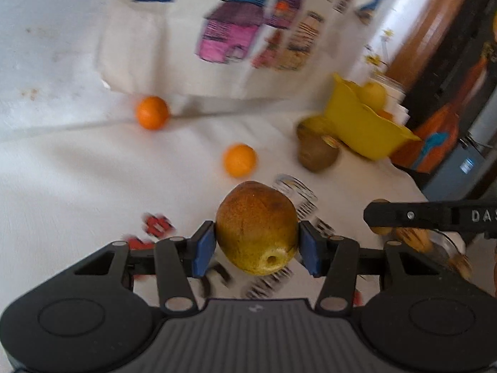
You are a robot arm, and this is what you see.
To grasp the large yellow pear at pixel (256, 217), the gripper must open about 4.9 cm.
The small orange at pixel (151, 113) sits 22.7 cm from the camera.
